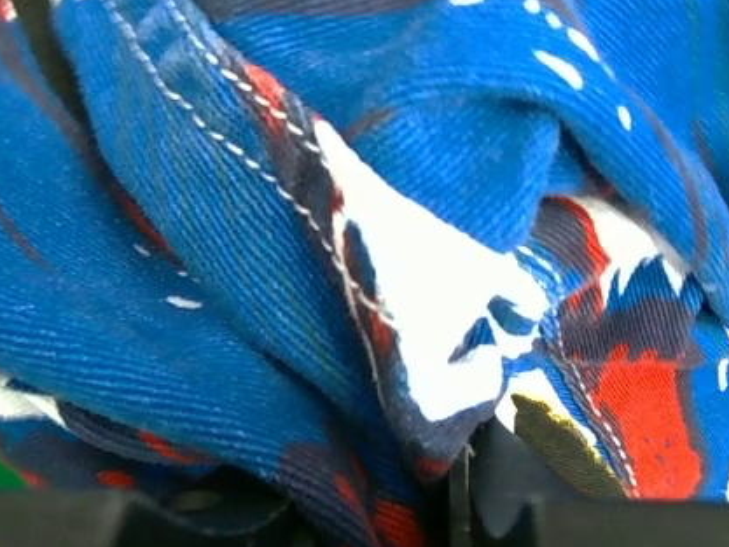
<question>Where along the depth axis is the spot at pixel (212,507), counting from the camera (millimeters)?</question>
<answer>Maybe 70 mm.</answer>
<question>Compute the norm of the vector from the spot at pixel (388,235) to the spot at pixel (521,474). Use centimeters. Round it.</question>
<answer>Best guess: 3 cm.</answer>
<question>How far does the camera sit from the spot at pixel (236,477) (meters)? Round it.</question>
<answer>Maybe 0.08 m.</answer>
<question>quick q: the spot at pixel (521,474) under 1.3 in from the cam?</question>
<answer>no</answer>
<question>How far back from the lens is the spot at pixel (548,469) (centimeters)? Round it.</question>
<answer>Close to 8 cm.</answer>
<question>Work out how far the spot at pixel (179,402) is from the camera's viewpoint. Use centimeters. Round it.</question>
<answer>It's roughly 8 cm from the lens.</answer>
